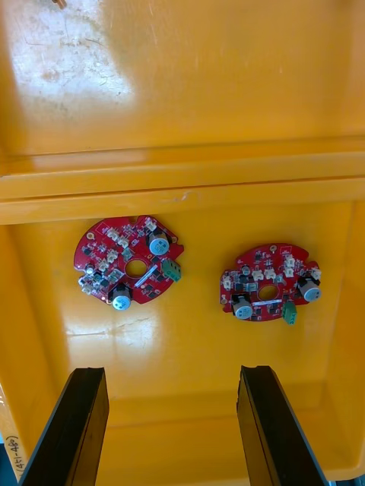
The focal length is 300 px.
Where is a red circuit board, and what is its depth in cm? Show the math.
Location: (96, 245)
Edge pixels: (74, 259), (174, 259)
Span in the image = 174 − 74 = 100 px
Physical span ≈ 8.6 cm
Depth = focal length × physical span ÷ span in the image = 300 × 8.6 ÷ 100 = 25.8 cm
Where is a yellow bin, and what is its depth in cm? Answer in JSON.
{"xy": [227, 129], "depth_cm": 23.6}
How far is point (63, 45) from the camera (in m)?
0.209
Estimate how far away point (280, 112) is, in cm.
23.3
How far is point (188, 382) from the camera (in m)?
0.329
